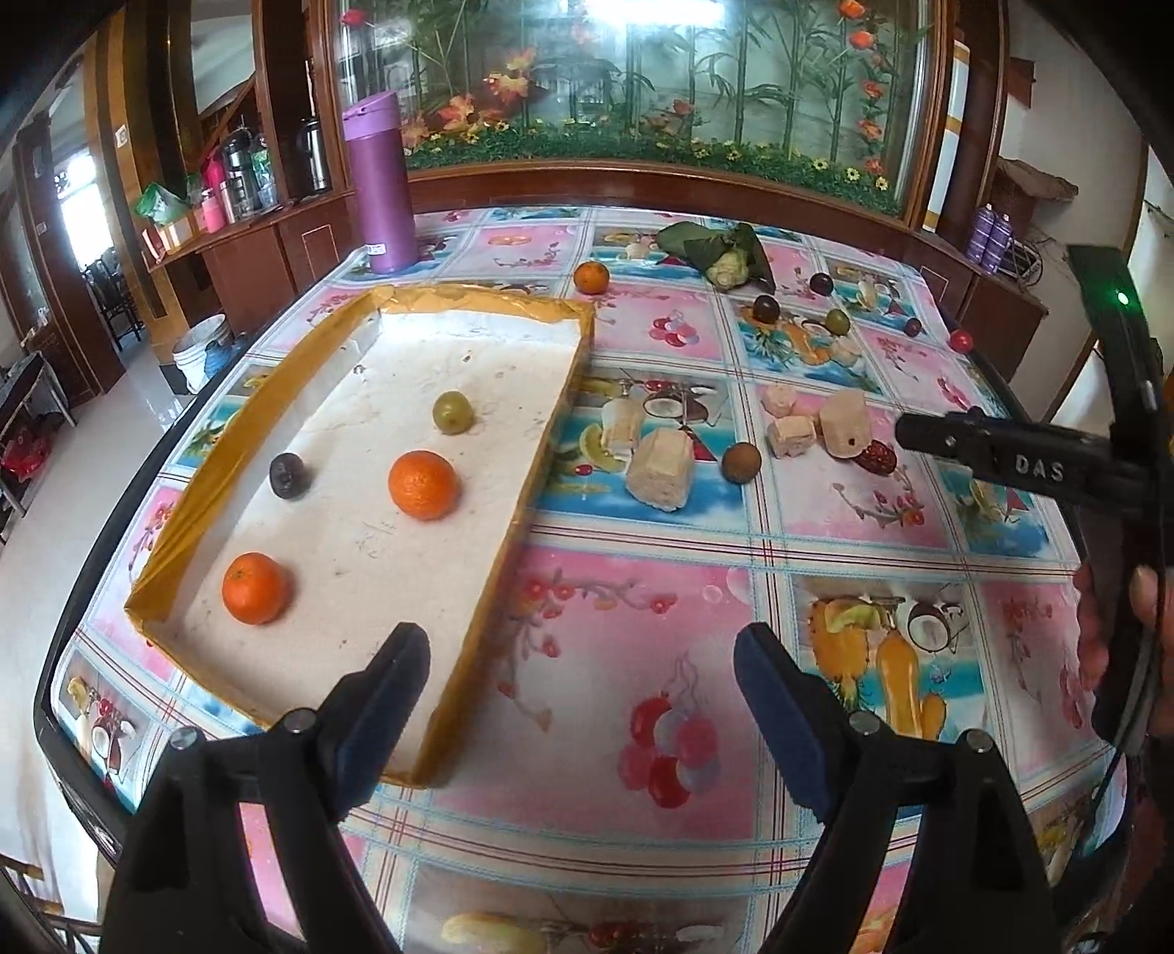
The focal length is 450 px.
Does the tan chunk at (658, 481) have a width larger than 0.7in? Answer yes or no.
Yes
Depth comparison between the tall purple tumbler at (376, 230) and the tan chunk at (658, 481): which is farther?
The tall purple tumbler
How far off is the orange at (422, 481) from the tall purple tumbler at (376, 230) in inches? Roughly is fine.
15in
